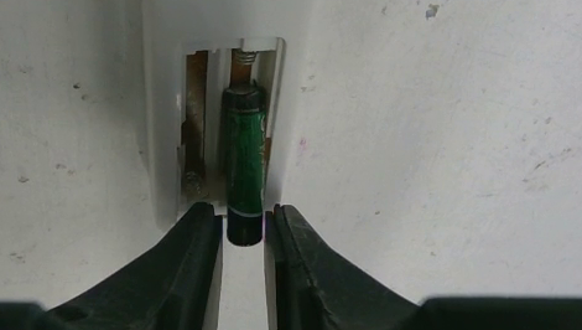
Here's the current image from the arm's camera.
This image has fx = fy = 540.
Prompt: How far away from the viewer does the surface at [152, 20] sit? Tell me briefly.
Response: The depth is 106 mm.

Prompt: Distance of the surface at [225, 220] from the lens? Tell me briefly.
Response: That's 150 mm.

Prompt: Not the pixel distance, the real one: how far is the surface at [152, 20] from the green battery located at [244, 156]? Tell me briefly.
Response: Approximately 39 mm.

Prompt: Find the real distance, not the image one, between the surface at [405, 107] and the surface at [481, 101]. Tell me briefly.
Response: About 27 mm.

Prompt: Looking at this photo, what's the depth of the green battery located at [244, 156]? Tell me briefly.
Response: 128 mm.

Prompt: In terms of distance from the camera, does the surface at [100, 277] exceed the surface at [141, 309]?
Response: yes

